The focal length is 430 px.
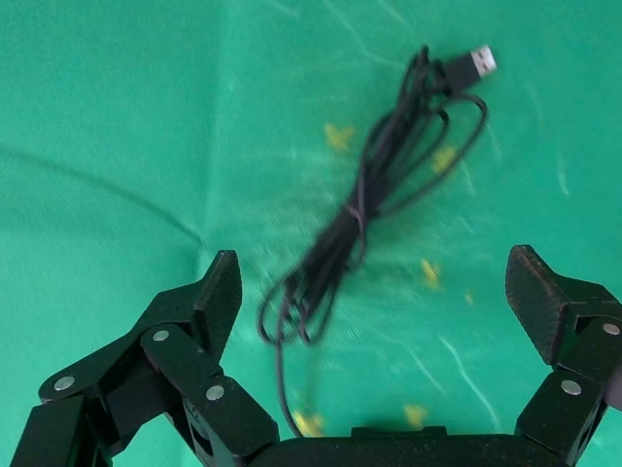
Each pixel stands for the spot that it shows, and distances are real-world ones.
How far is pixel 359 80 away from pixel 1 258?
176 millimetres

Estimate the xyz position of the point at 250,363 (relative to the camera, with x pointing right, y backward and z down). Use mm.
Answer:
(-30, -213, 65)

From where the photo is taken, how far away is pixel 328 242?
0.682 feet

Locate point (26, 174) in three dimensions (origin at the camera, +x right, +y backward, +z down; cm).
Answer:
(-11.8, -18.6, -2.4)

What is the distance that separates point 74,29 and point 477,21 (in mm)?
185

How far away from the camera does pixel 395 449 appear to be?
66 mm

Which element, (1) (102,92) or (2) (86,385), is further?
(1) (102,92)

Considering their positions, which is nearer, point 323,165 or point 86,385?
point 86,385

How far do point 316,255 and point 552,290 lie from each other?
4.53 inches

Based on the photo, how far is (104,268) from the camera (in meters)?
0.197

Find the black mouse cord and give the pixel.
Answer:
(368, 204)

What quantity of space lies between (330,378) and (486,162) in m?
0.142

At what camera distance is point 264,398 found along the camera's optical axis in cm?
21.7

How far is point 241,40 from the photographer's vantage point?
7.59 inches

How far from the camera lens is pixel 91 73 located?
185 millimetres

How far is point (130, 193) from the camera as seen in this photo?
194mm

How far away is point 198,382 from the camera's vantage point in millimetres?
85
